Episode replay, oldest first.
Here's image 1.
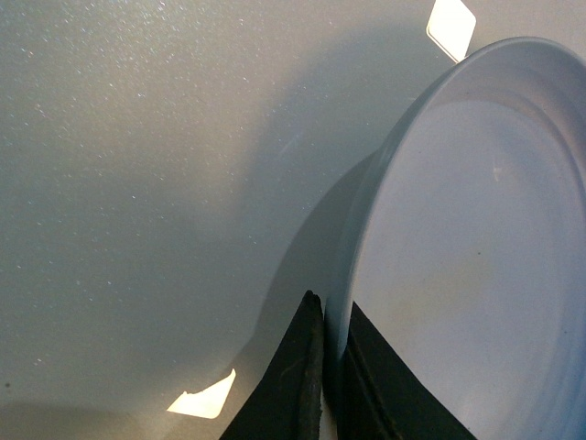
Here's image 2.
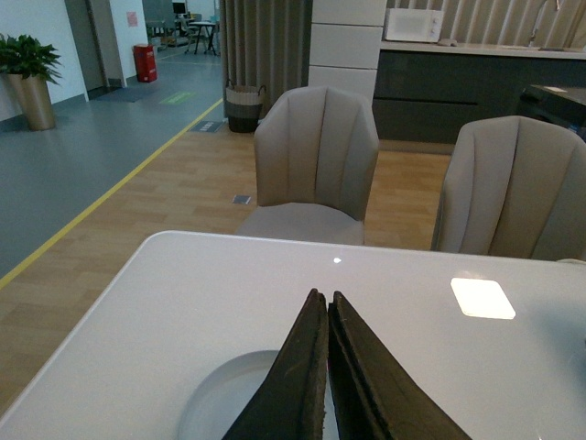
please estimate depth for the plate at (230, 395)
450 millimeters
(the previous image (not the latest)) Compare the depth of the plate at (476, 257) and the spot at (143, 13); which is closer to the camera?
the spot at (143, 13)
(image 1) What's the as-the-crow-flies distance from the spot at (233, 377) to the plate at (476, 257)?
102 millimeters
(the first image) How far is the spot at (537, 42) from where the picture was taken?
118 millimeters
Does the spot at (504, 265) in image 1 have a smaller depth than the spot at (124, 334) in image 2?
yep
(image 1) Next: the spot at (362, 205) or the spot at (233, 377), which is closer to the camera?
the spot at (362, 205)
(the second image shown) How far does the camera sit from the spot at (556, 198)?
1050 millimeters
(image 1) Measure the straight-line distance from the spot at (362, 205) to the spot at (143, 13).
83 millimeters
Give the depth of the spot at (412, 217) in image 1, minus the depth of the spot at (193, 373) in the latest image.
-358 millimeters
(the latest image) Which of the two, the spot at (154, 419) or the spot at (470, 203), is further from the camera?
the spot at (470, 203)
